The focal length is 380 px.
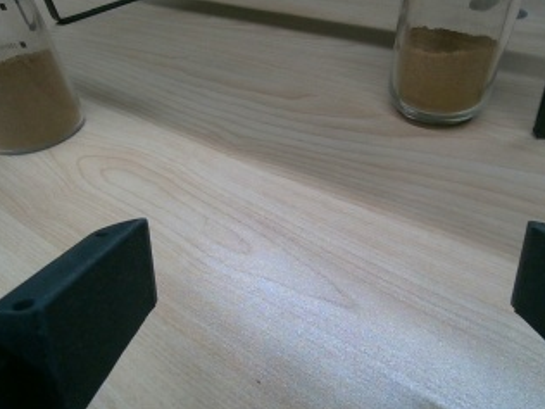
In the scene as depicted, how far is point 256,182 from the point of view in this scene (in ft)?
0.909

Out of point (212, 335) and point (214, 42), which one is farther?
point (214, 42)

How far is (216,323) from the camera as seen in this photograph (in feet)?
0.645

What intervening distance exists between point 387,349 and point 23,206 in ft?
0.842

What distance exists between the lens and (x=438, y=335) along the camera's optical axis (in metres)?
0.182

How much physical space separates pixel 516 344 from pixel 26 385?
0.199 meters

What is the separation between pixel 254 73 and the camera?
0.411 meters

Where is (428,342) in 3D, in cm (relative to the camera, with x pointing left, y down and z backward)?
(-7.7, 6.8, -18.0)

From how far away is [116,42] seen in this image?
19.49 inches

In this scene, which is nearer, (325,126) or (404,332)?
(404,332)

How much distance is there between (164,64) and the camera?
438 millimetres

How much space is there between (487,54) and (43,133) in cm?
35.8

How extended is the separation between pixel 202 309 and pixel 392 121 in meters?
0.230

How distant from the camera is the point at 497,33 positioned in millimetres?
263

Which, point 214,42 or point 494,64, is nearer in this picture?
point 494,64

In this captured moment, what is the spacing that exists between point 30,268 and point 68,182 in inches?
3.14

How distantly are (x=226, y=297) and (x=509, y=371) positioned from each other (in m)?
0.144

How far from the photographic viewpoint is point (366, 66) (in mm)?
410

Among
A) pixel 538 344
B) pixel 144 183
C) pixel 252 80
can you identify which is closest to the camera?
pixel 538 344

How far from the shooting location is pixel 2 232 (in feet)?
0.837

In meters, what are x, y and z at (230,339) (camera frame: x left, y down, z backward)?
(0.021, 0.067, -0.190)

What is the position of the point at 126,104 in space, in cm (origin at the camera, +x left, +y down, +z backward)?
(14.0, -9.7, -37.2)

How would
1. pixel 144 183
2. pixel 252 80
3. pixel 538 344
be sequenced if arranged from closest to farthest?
1. pixel 538 344
2. pixel 144 183
3. pixel 252 80
